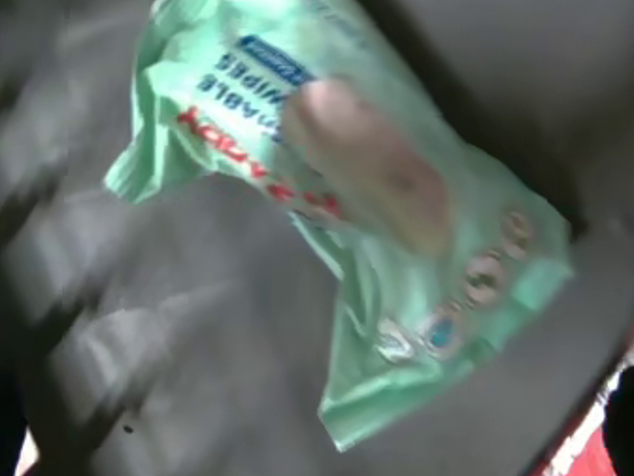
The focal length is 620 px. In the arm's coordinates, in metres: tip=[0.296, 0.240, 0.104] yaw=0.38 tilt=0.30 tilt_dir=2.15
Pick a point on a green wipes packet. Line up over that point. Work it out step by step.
Green wipes packet: pixel (282, 104)
Going straight down, the gripper lands at: (323, 252)
Error right in the picture ≈ -0.009 m
Error up in the picture ≈ 0.044 m
Picture right, in the arm's axes = (cos(yaw), sin(yaw)) = (cos(0.38), sin(0.38)) = (0.929, 0.371)
Picture up, in the arm's axes = (-sin(yaw), cos(yaw)) = (-0.371, 0.929)
Move = error right × picture right + error up × picture up = -0.009 × (0.929, 0.371) + 0.044 × (-0.371, 0.929) = (-0.025, 0.038) m
New position = tip + move = (0.296, 0.240) + (-0.025, 0.038) = (0.271, 0.278) m
Length of the move = √((-0.025)² + 0.038²) = 0.045 m
Already lined up (within 0.02 m)? 0.045 ≥ 0.02, so no
